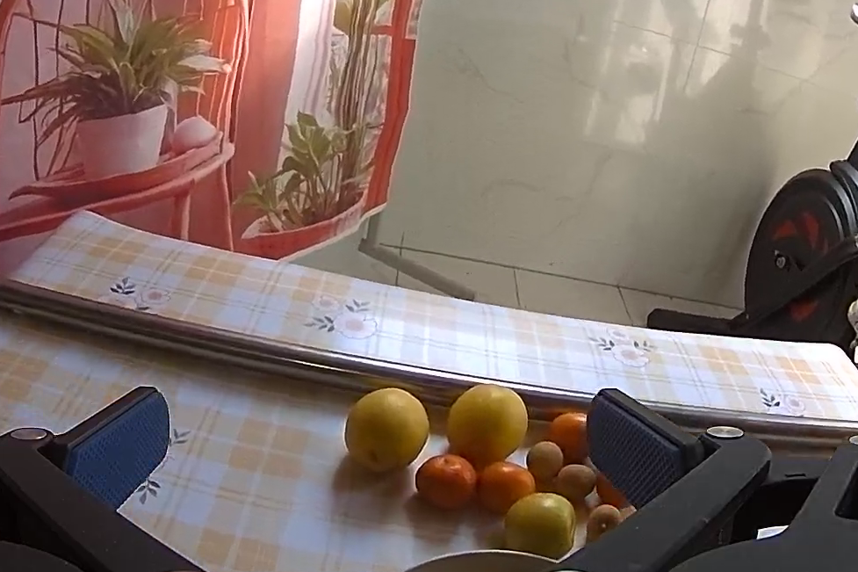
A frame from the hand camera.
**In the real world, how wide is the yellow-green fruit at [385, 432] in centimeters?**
Around 5.6 centimeters.

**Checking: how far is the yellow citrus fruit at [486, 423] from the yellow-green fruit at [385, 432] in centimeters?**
Around 7.3 centimeters.

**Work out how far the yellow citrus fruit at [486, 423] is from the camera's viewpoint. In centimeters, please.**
Around 43.2 centimeters.

